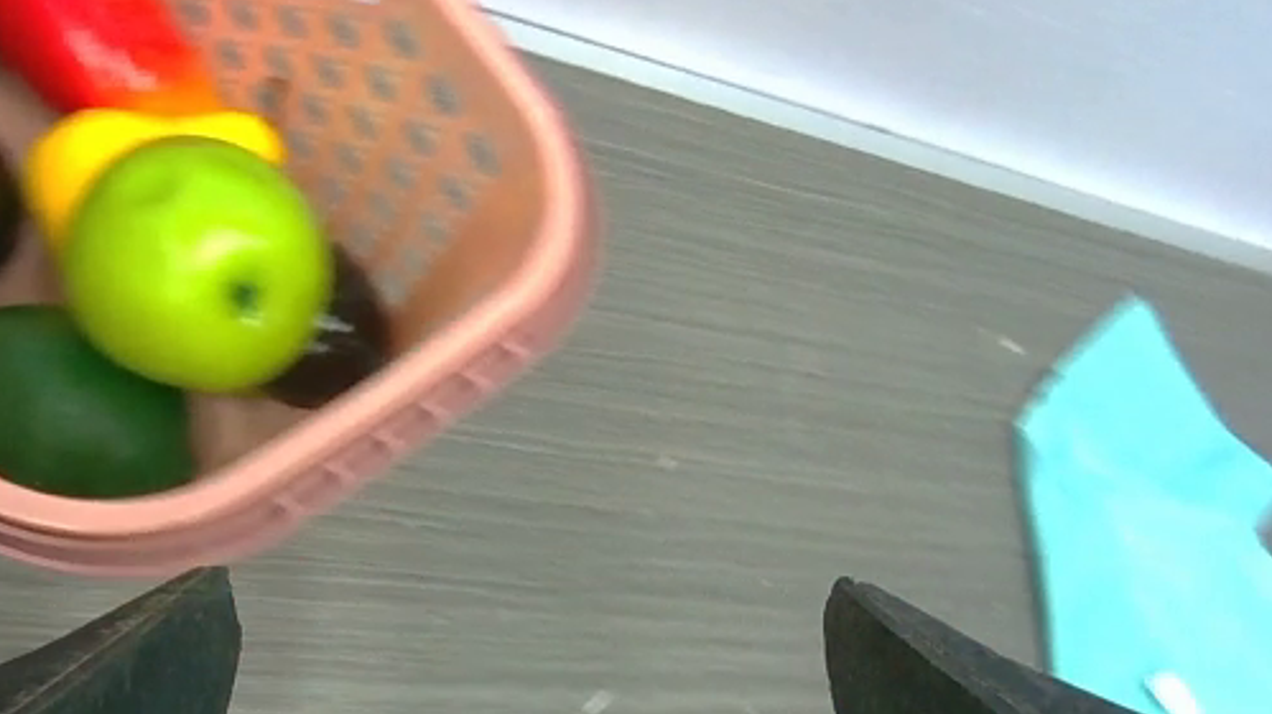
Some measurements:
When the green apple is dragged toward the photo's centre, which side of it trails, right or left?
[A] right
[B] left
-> B
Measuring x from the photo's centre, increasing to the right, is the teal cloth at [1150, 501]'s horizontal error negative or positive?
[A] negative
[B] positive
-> B
